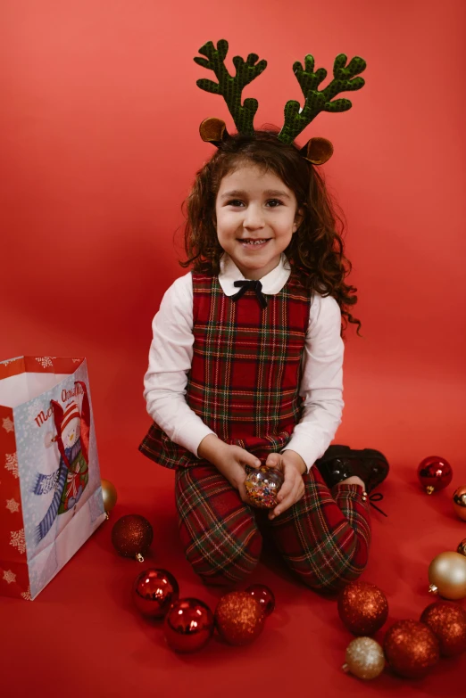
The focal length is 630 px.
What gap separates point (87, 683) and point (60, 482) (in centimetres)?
38

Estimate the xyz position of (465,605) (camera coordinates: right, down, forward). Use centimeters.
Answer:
(45, 50, 122)

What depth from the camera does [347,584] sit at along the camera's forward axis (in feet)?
4.09

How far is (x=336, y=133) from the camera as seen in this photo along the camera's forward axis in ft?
6.32

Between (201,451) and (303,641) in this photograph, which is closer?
(303,641)

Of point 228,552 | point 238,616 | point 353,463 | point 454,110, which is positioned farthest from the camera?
point 454,110

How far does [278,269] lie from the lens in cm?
143

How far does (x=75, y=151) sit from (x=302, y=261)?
852mm

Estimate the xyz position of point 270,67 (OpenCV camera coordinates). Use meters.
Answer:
(0.11, -0.83, 1.87)

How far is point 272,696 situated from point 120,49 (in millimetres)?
1687

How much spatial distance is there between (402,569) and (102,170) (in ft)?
4.51

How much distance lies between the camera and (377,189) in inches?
78.5

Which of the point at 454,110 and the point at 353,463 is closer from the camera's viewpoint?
the point at 353,463

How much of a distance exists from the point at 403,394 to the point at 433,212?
0.60 metres

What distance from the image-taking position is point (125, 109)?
1.87 meters

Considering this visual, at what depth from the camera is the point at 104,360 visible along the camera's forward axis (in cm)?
197

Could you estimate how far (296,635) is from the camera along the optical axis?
1148 millimetres

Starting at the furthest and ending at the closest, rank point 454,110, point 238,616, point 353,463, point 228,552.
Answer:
1. point 454,110
2. point 353,463
3. point 228,552
4. point 238,616

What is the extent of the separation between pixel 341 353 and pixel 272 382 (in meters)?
0.20

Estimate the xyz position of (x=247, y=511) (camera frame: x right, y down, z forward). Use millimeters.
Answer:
(31, 339, 1316)

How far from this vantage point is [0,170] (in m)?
1.91

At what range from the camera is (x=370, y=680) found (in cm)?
104
